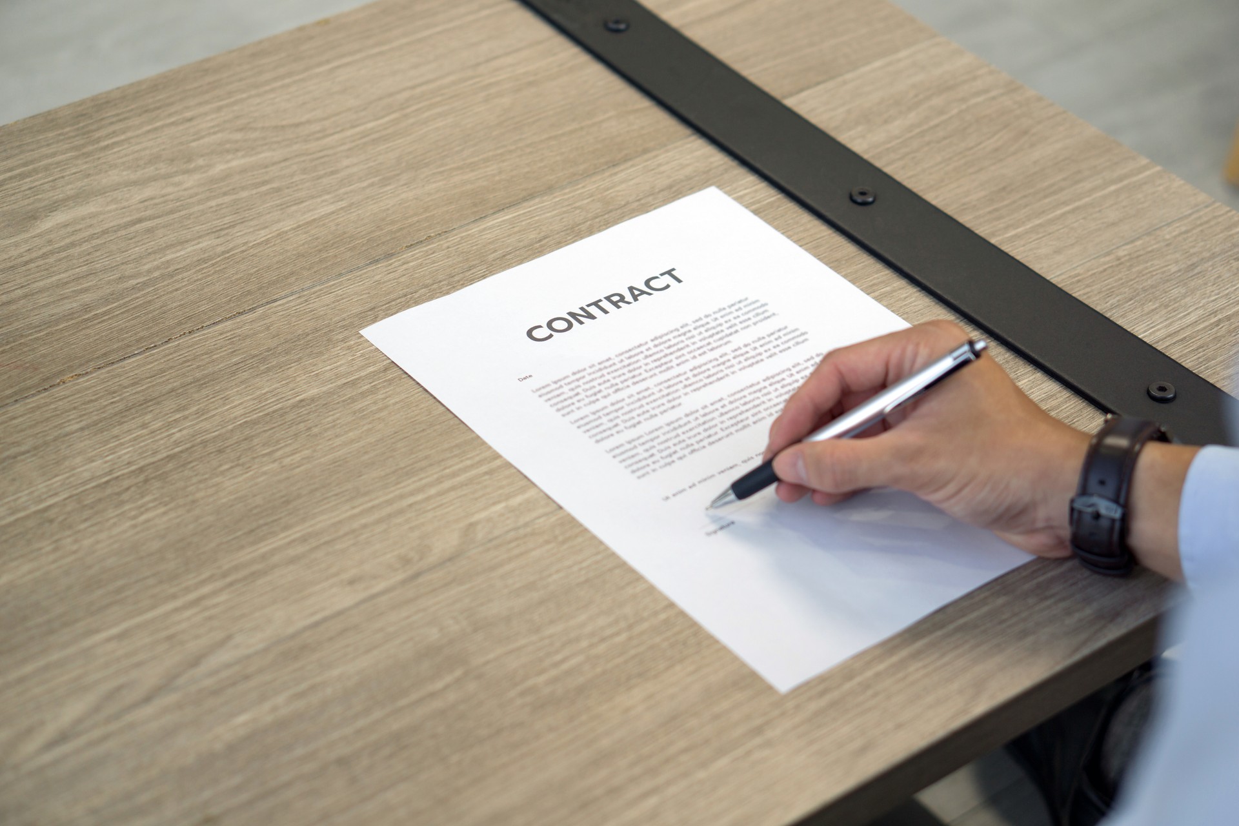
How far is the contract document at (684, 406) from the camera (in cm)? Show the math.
Edges: (363, 331), (1027, 557)
True size ≈ 34.0 cm
Size in pixels = √((1027 - 363)² + (557 - 331)²) = 701 px
Focal length ≈ 2850 px
Depth = focal length × true size / size in pixels = 2850 × 34.0 / 701 = 138.2 cm
